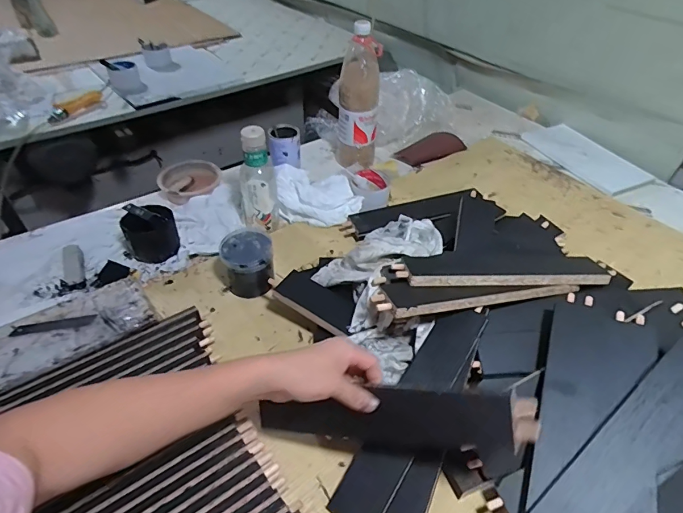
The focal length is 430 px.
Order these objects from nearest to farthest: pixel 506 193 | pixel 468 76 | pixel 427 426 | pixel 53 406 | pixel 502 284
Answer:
pixel 53 406 < pixel 427 426 < pixel 502 284 < pixel 506 193 < pixel 468 76

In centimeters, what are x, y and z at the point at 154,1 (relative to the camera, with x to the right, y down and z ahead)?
(-90.2, -122.8, 207.1)

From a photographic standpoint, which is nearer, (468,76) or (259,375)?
(259,375)

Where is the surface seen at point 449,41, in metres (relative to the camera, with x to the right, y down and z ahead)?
(0.362, -0.717, 1.432)

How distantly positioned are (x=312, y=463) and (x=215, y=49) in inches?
56.81

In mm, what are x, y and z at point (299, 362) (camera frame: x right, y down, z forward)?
(-41, 104, 421)

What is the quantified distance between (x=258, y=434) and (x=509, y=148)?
92.9 centimetres

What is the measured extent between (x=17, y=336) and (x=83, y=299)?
0.275ft

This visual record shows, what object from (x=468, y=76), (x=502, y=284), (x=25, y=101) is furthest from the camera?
(x=468, y=76)

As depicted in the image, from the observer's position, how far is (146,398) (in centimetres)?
36.2

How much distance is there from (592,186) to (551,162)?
137 millimetres

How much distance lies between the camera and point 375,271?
62.2 cm

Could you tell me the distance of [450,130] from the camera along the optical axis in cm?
112.5

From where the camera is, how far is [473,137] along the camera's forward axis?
1.123 metres

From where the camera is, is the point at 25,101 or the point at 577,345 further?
the point at 25,101

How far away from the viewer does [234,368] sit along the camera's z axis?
394 mm

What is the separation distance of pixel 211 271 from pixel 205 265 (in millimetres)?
17

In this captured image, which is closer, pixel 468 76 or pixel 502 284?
pixel 502 284

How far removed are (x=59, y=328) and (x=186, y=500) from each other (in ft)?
0.927

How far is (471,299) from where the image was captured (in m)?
0.546

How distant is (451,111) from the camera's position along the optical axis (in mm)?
1138

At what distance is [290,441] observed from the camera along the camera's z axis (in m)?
0.517

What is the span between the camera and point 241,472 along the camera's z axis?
45.3 cm
